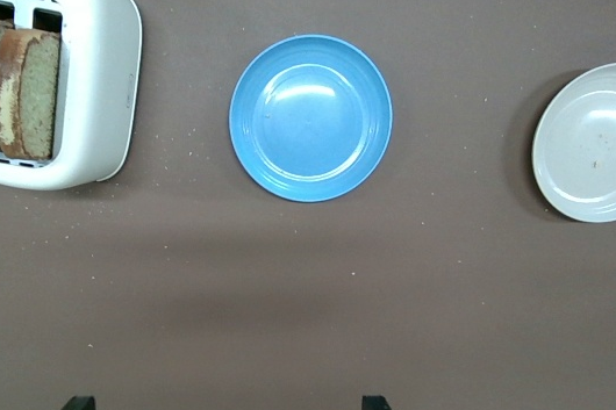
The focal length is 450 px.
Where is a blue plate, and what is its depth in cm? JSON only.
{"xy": [309, 114], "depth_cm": 56.3}
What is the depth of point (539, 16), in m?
0.549
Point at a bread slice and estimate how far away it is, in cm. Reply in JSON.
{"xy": [28, 50], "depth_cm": 34.1}
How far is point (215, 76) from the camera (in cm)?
55.6
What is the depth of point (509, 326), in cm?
64.3
